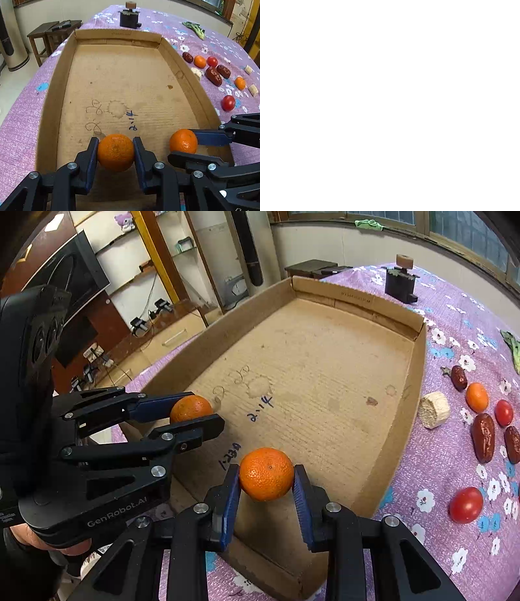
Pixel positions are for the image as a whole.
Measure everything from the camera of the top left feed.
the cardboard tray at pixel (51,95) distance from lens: 131 mm
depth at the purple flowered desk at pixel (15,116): 138 mm
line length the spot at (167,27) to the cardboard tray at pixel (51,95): 483 mm
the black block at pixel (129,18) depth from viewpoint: 336 mm
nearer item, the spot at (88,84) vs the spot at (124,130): the spot at (124,130)
